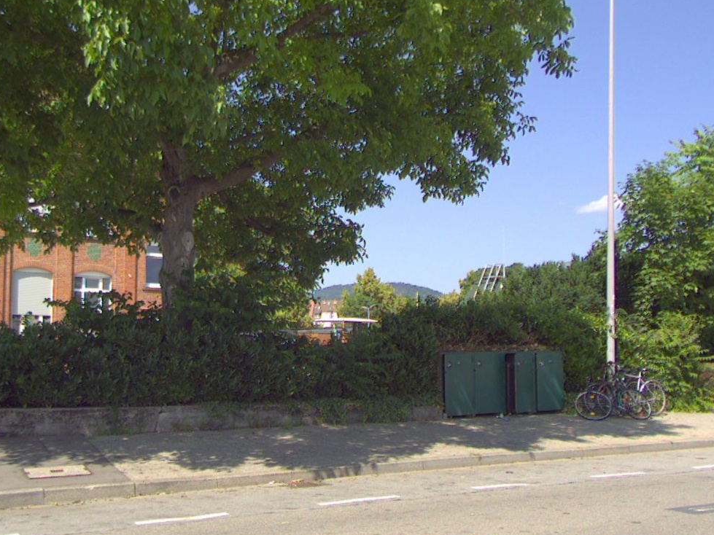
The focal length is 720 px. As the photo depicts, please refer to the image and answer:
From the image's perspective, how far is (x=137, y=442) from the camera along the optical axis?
32.1ft

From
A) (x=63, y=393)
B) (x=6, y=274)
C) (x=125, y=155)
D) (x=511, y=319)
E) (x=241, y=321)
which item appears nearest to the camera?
(x=63, y=393)

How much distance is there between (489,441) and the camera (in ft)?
36.8

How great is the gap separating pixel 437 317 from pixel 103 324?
673 centimetres

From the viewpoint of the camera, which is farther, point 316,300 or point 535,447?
point 316,300

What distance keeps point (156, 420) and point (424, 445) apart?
4114 mm

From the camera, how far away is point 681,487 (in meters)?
8.17

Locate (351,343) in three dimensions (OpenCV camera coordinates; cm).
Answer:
(-14, 132, 1299)

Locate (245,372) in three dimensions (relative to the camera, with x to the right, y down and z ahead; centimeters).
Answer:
(-187, 168, 1183)

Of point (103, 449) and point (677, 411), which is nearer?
point (103, 449)

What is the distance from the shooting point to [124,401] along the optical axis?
10.7 metres

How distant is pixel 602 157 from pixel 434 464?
367 inches

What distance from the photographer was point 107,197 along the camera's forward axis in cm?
1152

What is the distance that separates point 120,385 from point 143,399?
45 cm

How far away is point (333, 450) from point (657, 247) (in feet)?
49.2

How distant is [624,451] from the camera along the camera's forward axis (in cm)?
1140

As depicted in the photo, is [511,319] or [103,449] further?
[511,319]

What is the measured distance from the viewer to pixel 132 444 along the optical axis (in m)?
9.79

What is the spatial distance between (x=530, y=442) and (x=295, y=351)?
4181 millimetres

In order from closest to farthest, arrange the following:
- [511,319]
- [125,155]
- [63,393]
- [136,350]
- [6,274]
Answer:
[63,393], [136,350], [125,155], [511,319], [6,274]

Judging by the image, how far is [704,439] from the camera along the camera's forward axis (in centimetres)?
1310

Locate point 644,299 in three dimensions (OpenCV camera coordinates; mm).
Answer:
(7625, 910, 21085)

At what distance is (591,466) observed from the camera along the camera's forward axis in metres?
9.63
